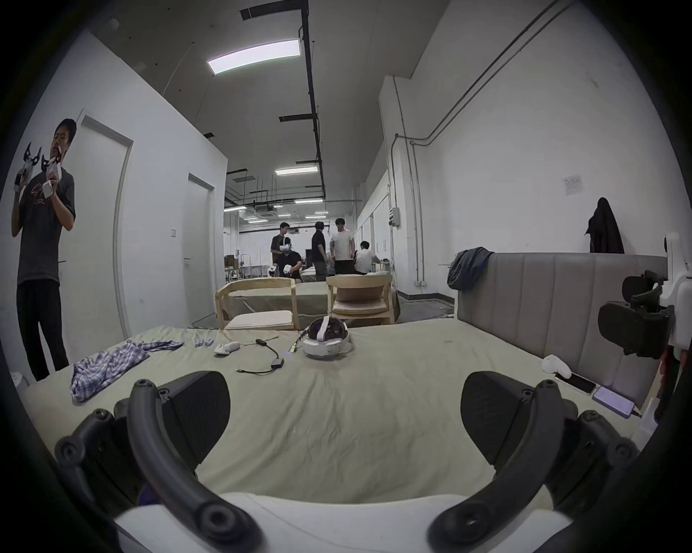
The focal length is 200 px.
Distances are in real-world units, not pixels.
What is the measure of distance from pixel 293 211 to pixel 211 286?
16.987 feet

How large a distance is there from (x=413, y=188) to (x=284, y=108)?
422.5 cm

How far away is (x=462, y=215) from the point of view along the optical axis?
9.120ft

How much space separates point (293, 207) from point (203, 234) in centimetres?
501.6

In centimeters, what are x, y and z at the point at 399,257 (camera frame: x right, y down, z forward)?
(112.2, -41.0, 424.1)

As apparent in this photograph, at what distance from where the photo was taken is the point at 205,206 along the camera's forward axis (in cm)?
287.2

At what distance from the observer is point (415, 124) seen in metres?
3.442

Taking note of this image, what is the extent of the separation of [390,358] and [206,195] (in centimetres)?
381.9

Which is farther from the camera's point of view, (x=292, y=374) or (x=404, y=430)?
(x=292, y=374)

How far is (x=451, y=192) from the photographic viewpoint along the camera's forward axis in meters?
2.990

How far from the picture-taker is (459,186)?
2.726 metres

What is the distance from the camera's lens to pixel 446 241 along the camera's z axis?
3370 millimetres

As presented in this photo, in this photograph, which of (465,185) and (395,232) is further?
(395,232)

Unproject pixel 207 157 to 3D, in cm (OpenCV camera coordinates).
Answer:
(-238.2, -205.4, 260.2)

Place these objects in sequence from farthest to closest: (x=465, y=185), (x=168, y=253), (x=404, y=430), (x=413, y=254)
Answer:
(x=413, y=254) > (x=465, y=185) > (x=168, y=253) > (x=404, y=430)

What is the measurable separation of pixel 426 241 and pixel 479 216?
1.368 m

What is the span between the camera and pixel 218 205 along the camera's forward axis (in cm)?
325.1

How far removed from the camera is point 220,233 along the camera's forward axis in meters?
3.397

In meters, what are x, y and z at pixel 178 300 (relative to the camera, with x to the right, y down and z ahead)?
(-2.276, 0.310, 2.166)

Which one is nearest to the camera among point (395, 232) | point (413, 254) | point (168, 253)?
point (168, 253)

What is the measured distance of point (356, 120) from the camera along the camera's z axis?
4925 mm

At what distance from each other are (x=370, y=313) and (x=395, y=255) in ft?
10.100

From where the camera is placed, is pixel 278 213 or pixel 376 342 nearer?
pixel 376 342
